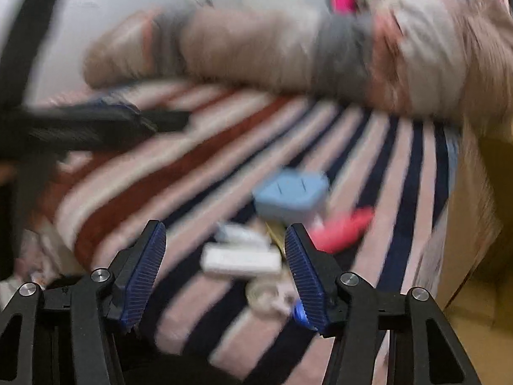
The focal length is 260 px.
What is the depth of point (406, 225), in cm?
28.0
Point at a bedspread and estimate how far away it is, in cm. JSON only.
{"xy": [193, 179], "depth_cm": 41.2}
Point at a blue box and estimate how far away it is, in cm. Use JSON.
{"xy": [293, 196], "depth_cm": 30.4}
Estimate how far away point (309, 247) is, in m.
0.088
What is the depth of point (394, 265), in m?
0.236
